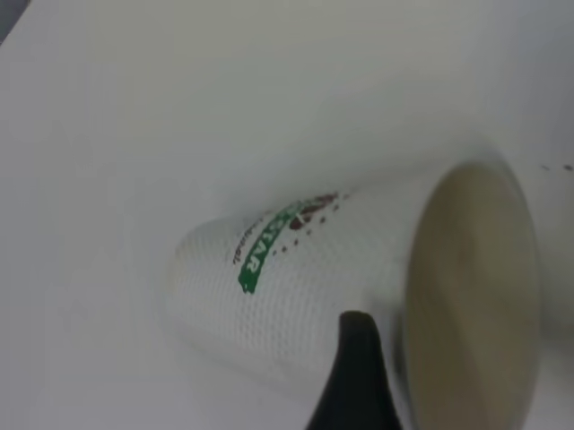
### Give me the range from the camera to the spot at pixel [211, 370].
about 12.4 inches

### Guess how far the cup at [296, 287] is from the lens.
about 6.8 inches

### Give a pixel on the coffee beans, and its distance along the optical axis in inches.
not visible

